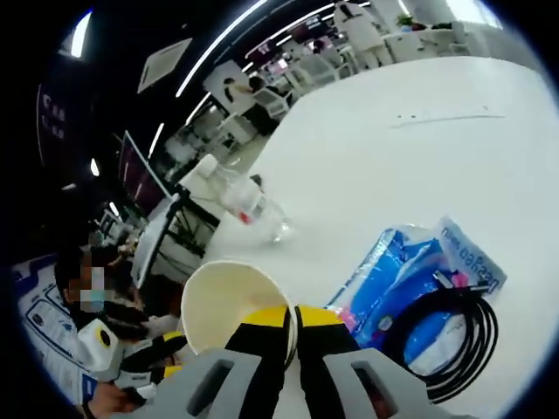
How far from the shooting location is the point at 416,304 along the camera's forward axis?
0.382ft

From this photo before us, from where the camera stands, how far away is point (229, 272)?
0.348 feet

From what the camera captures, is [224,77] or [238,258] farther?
[224,77]

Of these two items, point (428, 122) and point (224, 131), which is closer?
point (428, 122)

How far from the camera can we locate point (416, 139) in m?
0.25

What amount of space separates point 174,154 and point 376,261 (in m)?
5.48

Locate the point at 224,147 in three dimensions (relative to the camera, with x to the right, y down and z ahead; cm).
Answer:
(-157.1, -175.1, 414.8)

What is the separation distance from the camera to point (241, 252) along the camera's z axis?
1.188ft

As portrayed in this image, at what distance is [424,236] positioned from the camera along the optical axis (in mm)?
133

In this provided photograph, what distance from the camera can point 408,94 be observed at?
1.088 ft

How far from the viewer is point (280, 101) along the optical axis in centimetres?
222.0

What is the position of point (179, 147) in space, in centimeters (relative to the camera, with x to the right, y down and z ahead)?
(-302.5, -198.2, 426.2)

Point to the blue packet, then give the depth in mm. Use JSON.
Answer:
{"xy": [410, 271], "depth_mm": 129}

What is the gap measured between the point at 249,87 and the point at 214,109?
6.967 feet

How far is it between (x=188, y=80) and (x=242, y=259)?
501.5cm

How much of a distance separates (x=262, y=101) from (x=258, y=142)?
0.93 meters

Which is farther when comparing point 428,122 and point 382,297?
point 428,122

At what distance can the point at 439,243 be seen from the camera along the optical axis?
0.381ft
